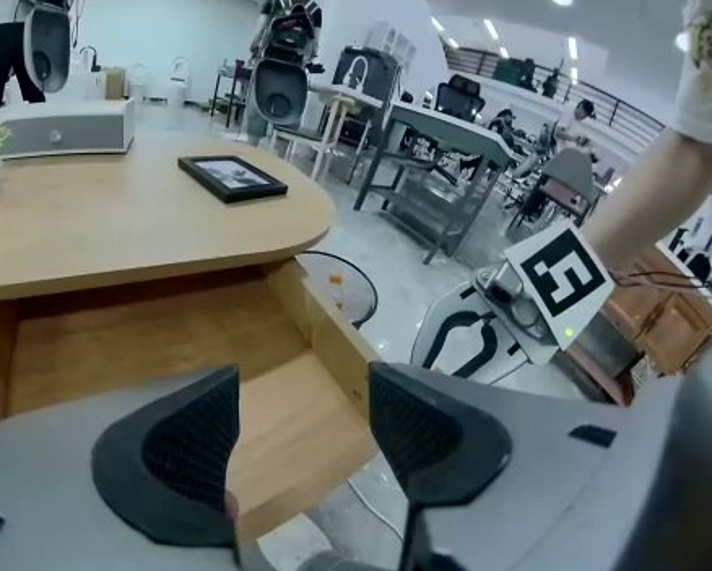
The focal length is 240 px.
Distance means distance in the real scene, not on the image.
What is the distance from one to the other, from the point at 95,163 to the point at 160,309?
25.9cm

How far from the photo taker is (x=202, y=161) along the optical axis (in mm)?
309

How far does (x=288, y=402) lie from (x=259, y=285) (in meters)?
0.159

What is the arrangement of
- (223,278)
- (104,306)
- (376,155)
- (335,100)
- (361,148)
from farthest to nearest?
(361,148) → (376,155) → (335,100) → (223,278) → (104,306)

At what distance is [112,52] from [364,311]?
5955 mm

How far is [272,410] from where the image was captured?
243 mm

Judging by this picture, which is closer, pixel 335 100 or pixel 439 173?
pixel 335 100

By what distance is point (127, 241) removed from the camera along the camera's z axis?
0.155 metres

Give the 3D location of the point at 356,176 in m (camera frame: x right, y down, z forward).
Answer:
(0.032, -1.023, 2.174)

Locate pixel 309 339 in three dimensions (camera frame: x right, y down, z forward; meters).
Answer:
(-0.056, 0.067, 0.299)

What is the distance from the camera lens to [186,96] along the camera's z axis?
3.308 meters

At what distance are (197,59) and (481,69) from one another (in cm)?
713.7

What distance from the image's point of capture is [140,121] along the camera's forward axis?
1842 millimetres

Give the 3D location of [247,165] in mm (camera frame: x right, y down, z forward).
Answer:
(-181, -206, 357)

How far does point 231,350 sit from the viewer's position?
0.844ft

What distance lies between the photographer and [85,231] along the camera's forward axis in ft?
0.443

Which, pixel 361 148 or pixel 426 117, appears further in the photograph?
pixel 361 148

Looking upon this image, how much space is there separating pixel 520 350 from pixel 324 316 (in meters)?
0.196

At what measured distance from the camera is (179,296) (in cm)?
25.3

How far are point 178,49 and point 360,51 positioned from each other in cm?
406.0

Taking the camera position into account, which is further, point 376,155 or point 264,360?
point 376,155

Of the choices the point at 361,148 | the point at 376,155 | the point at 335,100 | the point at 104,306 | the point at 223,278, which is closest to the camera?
the point at 104,306

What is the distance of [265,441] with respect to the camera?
0.725ft
